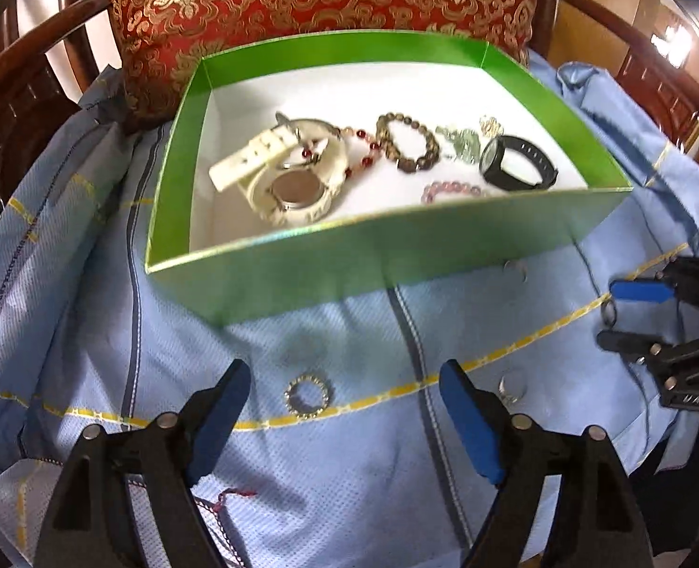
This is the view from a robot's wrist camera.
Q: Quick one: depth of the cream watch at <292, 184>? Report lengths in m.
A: Roughly 0.167 metres.
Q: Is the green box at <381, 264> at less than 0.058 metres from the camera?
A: No.
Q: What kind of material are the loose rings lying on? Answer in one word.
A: Fabric
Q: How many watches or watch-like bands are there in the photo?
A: Two
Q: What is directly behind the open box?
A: A red and gold patterned cushion
